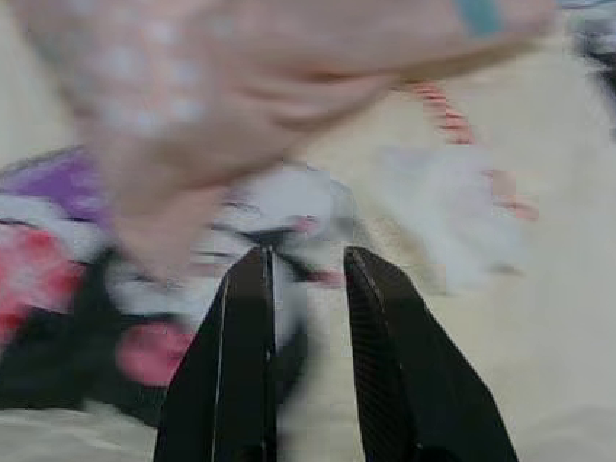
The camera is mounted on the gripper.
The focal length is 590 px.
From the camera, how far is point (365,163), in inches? 15.7 in
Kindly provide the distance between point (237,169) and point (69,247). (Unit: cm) 10.6 cm
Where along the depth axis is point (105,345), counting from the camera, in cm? 32.4 cm
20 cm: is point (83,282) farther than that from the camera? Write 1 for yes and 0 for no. 1
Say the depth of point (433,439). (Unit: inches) 2.8 in
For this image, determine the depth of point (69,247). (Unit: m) 0.324 m
